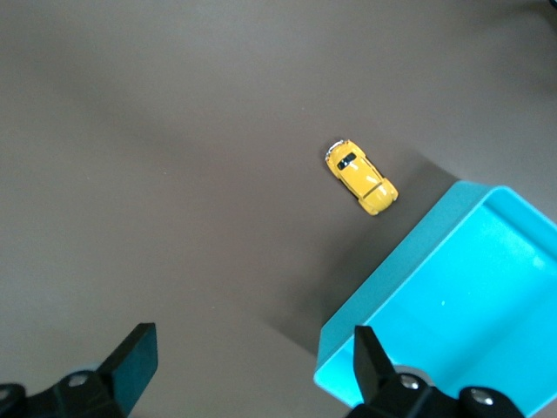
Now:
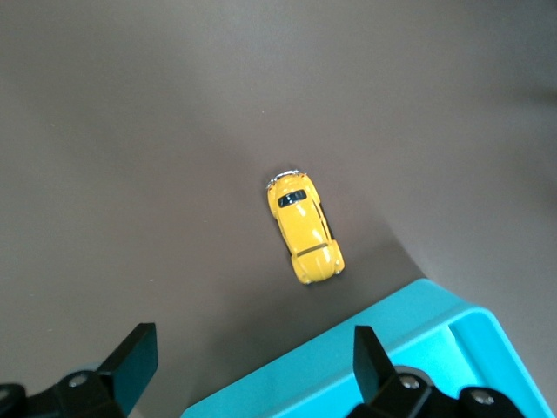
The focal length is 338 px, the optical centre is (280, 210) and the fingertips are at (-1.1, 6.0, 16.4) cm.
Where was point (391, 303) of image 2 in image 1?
[439, 207]
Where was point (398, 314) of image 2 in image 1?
[445, 212]
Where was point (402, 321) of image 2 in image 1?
[449, 216]
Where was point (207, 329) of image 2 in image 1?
[317, 271]
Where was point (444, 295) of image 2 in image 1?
[473, 188]
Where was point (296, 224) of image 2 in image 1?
[355, 177]
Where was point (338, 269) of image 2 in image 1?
[395, 196]
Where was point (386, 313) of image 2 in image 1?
[438, 215]
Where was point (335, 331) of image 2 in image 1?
[407, 239]
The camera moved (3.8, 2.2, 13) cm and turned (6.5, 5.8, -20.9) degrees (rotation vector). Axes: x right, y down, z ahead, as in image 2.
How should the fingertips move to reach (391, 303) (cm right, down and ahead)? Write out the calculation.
Same point in image 1: (439, 207)
Lens distortion: small
With the camera's turn undone = (439, 207) rotated by (-6.5, -5.8, 20.9) degrees = (386, 294)
Disparity in y = 294 - 303 = -9 px, too small to triangulate
Estimated depth ≈ 31.8 cm
Right of the camera = (x - centre x) × depth / focal length = (391 - 280) × 31.8 / 338 = 10.4 cm
Down from the camera = (y - centre y) × depth / focal length = (303 - 210) × 31.8 / 338 = 8.7 cm
From the fingertips = (right, down, depth) - fingertips = (10.4, 8.7, 31.8) - (-1.1, 6.0, 16.4) = (11.5, 2.7, 15.4) cm
Is that point where the fingertips would close? no
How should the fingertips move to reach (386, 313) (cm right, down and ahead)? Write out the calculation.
Same point in image 1: (438, 215)
Lens distortion: small, but the point shifts too little to triangulate reliably
Estimated depth ≈ 30.2 cm
Right of the camera = (x - centre x) × depth / focal length = (386 - 280) × 30.2 / 338 = 9.5 cm
Down from the camera = (y - centre y) × depth / focal length = (313 - 210) × 30.2 / 338 = 9.2 cm
From the fingertips = (right, down, depth) - fingertips = (9.5, 9.2, 30.2) - (-1.1, 6.0, 16.4) = (10.6, 3.2, 13.8) cm
Is that point where the fingertips would close? no
